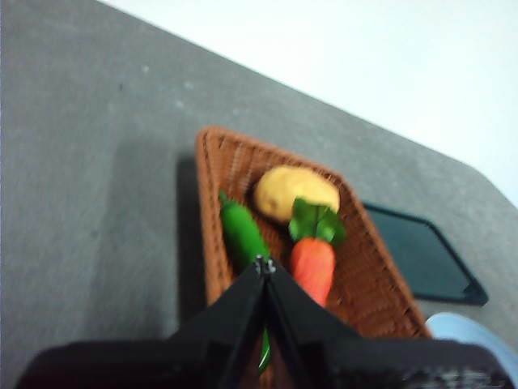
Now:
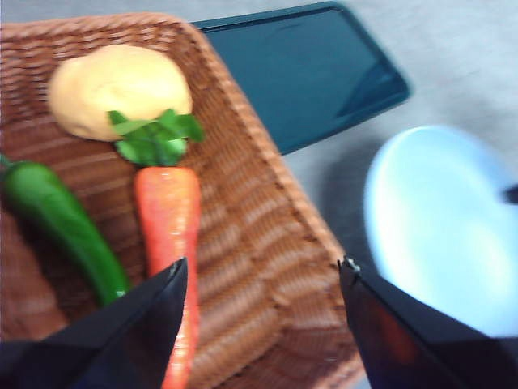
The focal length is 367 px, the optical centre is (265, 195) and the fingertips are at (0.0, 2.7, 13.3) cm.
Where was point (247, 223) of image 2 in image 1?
[361, 316]
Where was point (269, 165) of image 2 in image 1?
[389, 272]
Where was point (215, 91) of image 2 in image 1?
[354, 220]
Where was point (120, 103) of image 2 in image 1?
[305, 194]
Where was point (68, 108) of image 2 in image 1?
[272, 188]
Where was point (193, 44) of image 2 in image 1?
[346, 191]
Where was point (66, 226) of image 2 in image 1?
[253, 248]
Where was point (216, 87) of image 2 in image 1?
[355, 217]
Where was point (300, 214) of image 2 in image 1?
[412, 311]
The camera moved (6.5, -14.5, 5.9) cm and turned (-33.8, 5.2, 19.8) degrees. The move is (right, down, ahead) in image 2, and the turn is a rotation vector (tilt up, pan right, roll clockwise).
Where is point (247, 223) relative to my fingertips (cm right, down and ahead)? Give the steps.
Same point in image 1: (361, 316)
Lens distortion: small
Corrected for the turn = (361, 316) rotated by (33.8, -5.2, -19.8) degrees = (323, 63)
Parallax in y = 63 - 223 = -160 px
Pixels from centre = 63 - 195 = -132 px
Depth = (focal length * move down - pixels from centre * move ahead) / parallax = (367 * (-14.5) - (-132) * 5.9) / (-160) = (-5321.5 - (-778.8)) / (-160) = -4542.7 / (-160) = 28.4 cm
Right of the camera = (x - centre x) * depth / focal length = (247 - 265) * 28.4 / 367 = -1.4 cm
Down from the camera = (y - centre y) * depth / focal length = (223 - 195) * 28.4 / 367 = 2.2 cm
Offset = (right, down, depth) - fingertips = (-1.4, 2.2, 28.4) - (0.0, 2.7, 13.3) = (-1.4, -0.5, 15.1) cm
If I closed now, would that point be between the fingertips? no
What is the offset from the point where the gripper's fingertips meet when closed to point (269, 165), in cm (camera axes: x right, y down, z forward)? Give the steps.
Same point in image 1: (389, 272)
Lens distortion: small
Corrected for the turn = (389, 272) rotated by (33.8, -5.2, -19.8) degrees = (342, 7)
Parallax in y = 7 - 165 = -158 px
Pixels from centre = 7 - 195 = -188 px
Depth = (focal length * move down - pixels from centre * move ahead) / parallax = (367 * (-14.5) - (-188) * 5.9) / (-158) = (-5321.5 - (-1109.2)) / (-158) = -4212.3 / (-158) = 26.7 cm
Right of the camera = (x - centre x) * depth / focal length = (269 - 265) * 26.7 / 367 = 0.3 cm
Down from the camera = (y - centre y) * depth / focal length = (165 - 195) * 26.7 / 367 = -2.2 cm
Offset = (right, down, depth) - fingertips = (0.3, -2.2, 26.7) - (0.0, 2.7, 13.3) = (0.3, -4.9, 13.4) cm
If I closed now, would that point be between the fingertips? no
